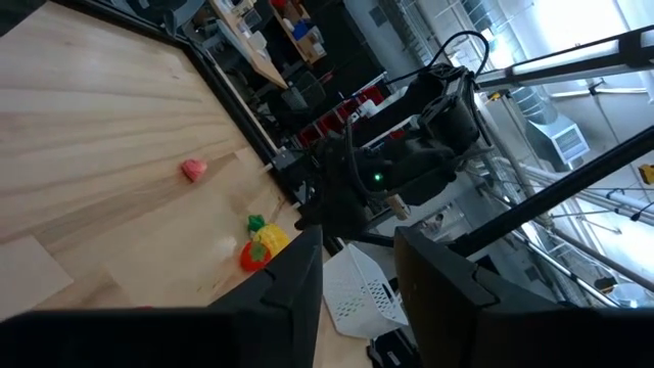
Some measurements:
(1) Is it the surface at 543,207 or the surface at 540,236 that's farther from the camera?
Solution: the surface at 540,236
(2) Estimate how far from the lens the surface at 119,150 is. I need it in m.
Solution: 0.35 m
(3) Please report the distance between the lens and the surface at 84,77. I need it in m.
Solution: 0.36 m
